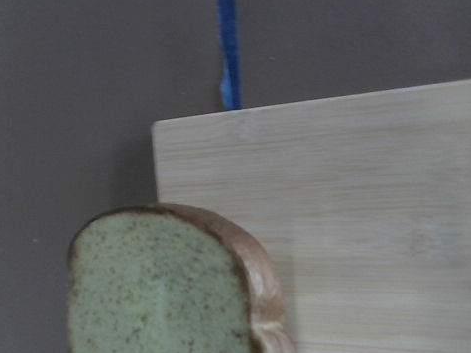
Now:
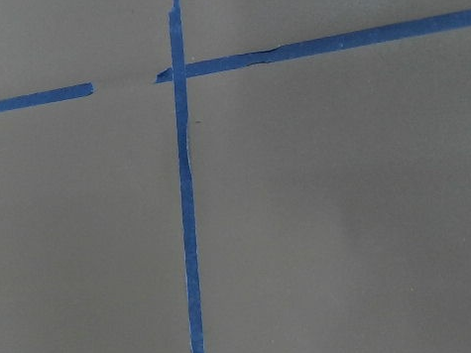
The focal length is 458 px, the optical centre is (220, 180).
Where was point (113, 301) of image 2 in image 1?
[123, 4]
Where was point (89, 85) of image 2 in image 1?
out of view
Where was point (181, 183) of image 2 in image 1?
out of view
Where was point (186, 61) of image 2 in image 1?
out of view
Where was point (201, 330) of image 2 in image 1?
[237, 19]
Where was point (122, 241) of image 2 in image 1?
out of view
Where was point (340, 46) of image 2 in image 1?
out of view
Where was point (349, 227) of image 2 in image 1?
out of view
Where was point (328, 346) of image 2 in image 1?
[413, 8]
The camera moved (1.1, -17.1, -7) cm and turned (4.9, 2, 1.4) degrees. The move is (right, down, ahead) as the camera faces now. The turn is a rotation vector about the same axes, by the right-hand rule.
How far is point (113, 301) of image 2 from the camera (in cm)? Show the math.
In image 1: (123, 4)
Lens distortion: small
Without the rotation = (123, 4) rotated by (-4.9, -2, -1.4) degrees = (105, 49)
Disparity in y = 49 - 301 = -252 px
Pixels from centre = 49 - 180 = -131 px
Depth = (focal length × move down - pixels from centre × move ahead) / disparity = (458 × (-17.1) - (-131) × (-7)) / (-252) = (-7831.8 - 917) / (-252) = -8748.8 / (-252) = 34.7 cm
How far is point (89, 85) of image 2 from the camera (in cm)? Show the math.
In image 1: out of view, so can't triangulate
Depth by eye ≈ 35.8 cm
